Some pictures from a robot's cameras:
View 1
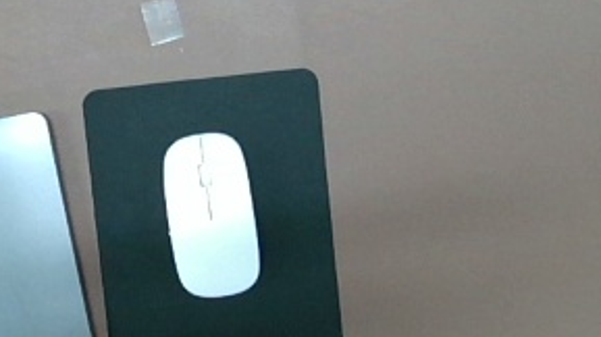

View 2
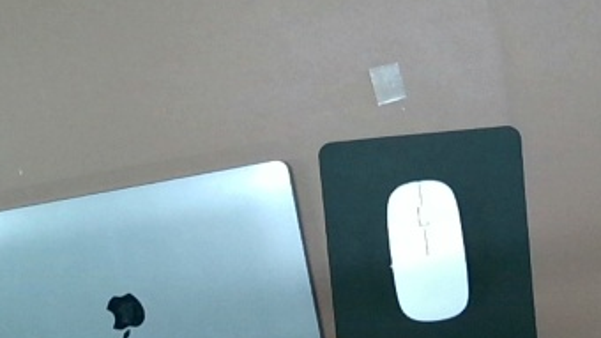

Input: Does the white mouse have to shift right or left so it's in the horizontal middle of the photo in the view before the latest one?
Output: Right
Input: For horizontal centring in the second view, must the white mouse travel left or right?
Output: Left
